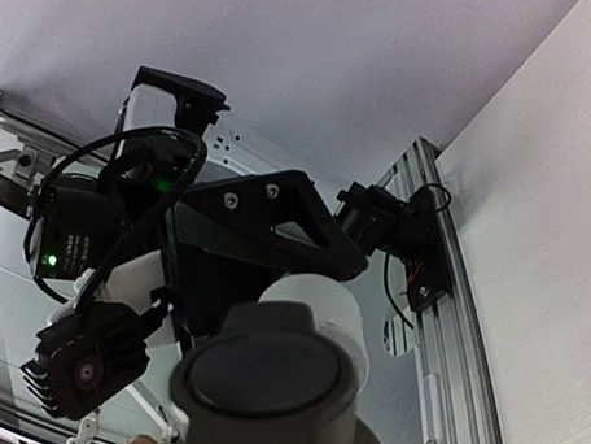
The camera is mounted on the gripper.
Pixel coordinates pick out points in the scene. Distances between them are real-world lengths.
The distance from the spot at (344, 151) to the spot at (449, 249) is 261 millimetres.
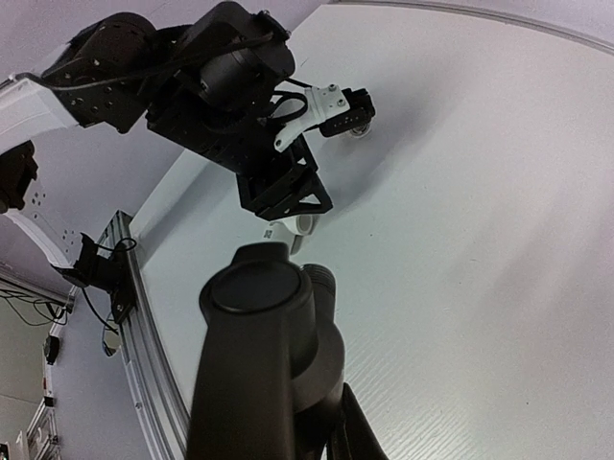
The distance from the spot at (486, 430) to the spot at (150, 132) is 762 millimetres.
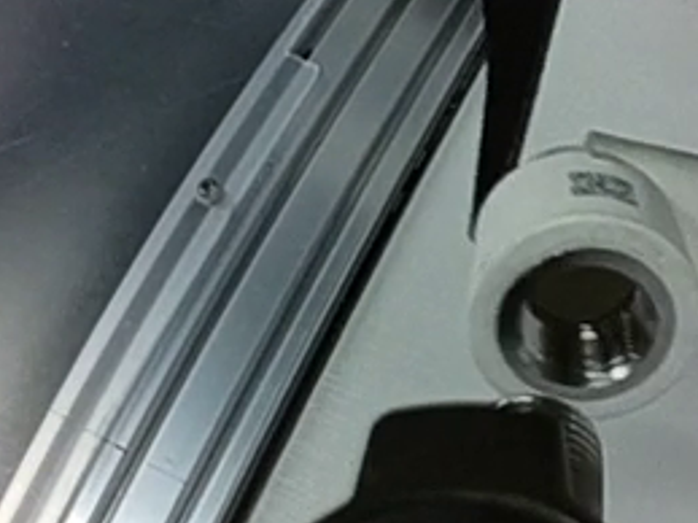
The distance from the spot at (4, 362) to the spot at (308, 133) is 179 millimetres.
